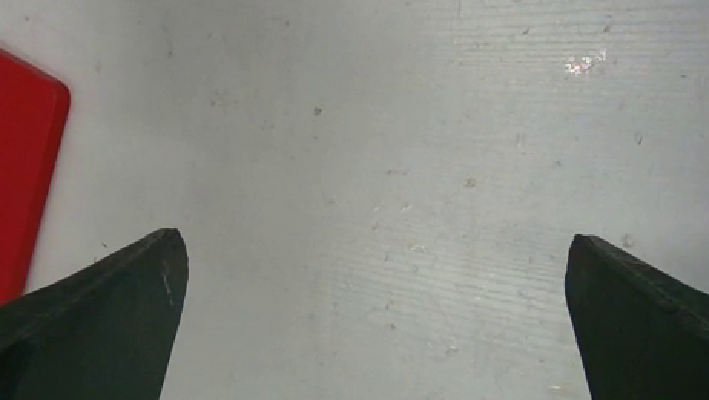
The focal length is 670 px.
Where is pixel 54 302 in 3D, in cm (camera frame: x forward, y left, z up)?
(10.1, 4.4, -1.5)

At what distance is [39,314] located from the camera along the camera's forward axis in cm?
9.6

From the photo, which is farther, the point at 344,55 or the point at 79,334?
the point at 344,55

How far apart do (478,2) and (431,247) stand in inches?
4.91

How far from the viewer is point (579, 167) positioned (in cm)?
30.3

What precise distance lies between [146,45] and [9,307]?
345 millimetres

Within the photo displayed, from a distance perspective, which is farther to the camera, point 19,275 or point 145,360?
point 19,275

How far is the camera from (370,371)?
14.52 inches

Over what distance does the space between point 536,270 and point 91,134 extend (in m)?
0.302

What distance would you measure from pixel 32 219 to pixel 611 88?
39.3 cm

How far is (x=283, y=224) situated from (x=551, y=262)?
0.499 feet

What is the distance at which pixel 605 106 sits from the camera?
295 millimetres

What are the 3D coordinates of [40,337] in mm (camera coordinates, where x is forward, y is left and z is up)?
(89, 41, -18)

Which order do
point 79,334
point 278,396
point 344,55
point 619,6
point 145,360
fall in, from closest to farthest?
1. point 79,334
2. point 145,360
3. point 619,6
4. point 344,55
5. point 278,396

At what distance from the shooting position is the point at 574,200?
30.6 centimetres

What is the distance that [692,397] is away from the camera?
8.7 cm

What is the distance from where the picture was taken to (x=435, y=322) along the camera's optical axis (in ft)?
1.140

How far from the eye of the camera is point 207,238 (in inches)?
16.17

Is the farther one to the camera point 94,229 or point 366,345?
point 94,229

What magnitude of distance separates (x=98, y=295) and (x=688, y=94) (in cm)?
25.8

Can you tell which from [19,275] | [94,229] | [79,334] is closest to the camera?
[79,334]

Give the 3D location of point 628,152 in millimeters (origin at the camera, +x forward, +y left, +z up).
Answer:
(292, -123, 21)

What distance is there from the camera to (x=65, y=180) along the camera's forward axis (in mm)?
464
